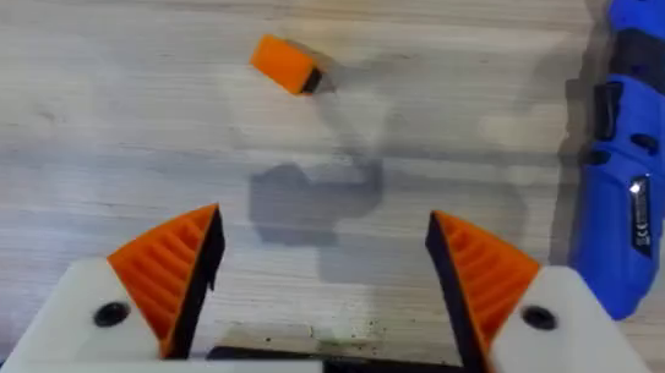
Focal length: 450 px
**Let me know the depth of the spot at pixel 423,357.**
34.8 cm

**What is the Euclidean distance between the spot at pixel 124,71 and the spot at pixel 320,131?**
14.1 cm

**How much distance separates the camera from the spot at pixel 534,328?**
11.4 cm

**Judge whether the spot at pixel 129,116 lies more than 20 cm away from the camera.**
Yes

